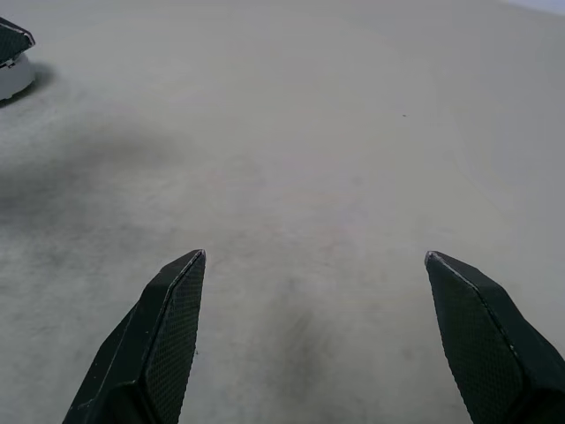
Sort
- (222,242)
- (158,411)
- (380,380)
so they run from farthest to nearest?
(222,242) → (380,380) → (158,411)

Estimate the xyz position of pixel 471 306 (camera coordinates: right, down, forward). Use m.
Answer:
(0.043, 0.021, 0.077)

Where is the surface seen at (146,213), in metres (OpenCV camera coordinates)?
(-0.074, 0.001, 0.197)

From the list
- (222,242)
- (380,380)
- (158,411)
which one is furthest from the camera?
(222,242)

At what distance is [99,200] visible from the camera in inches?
8.13

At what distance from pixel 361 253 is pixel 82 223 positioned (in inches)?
5.98

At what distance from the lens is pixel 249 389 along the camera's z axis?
0.13 metres

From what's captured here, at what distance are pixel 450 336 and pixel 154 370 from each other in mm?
69

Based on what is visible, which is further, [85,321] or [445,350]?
[85,321]

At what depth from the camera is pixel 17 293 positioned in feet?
0.53

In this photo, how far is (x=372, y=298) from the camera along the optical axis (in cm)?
15.3

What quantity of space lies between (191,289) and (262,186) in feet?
0.41

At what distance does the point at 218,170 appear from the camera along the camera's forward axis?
0.734ft

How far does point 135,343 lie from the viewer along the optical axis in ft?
0.22

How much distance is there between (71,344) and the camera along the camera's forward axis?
0.14 m

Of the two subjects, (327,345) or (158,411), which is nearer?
(158,411)

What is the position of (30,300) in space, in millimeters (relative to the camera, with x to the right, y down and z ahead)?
(-114, 41, 160)

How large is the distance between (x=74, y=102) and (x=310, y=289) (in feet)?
0.87

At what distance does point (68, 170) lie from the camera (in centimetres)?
23.0

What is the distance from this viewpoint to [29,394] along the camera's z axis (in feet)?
0.43

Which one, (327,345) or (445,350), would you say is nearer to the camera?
(445,350)

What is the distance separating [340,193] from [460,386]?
0.437 feet

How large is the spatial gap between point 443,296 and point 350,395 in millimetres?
59
